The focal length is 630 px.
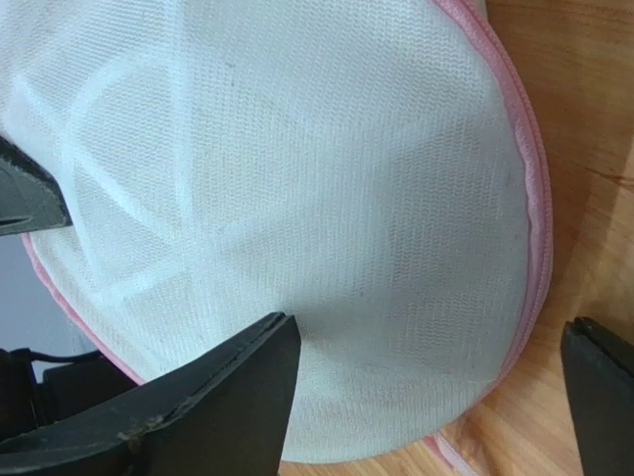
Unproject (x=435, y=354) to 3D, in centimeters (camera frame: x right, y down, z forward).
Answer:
(2.7, 2.7, 14.2)

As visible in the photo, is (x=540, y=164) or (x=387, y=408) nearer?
(x=540, y=164)

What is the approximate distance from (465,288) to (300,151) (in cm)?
4.6

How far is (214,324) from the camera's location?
0.546ft

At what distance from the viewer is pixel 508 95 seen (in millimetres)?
122

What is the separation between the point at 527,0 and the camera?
0.147 metres

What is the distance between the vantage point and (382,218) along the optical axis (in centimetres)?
13.3

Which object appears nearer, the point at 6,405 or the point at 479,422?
the point at 479,422

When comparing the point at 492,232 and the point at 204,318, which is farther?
the point at 204,318

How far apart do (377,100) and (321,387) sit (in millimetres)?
70

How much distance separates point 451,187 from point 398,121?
0.017 meters

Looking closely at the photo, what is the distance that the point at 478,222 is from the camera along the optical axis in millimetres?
128

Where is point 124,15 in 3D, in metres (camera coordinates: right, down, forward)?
(-0.042, -0.050, 0.152)

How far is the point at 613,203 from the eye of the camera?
0.131 metres

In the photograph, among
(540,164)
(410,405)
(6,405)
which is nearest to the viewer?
(540,164)

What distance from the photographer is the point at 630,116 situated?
0.411ft

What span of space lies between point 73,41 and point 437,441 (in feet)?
0.497

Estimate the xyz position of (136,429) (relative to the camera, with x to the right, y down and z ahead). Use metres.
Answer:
(-0.023, 0.025, 0.086)

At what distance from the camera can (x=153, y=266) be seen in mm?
172

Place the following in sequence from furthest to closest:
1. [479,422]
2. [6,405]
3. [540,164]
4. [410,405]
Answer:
[6,405] > [479,422] > [410,405] > [540,164]

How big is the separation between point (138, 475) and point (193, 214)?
8.9 cm

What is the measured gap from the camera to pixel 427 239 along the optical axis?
0.132 m

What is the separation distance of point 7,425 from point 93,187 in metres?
0.304
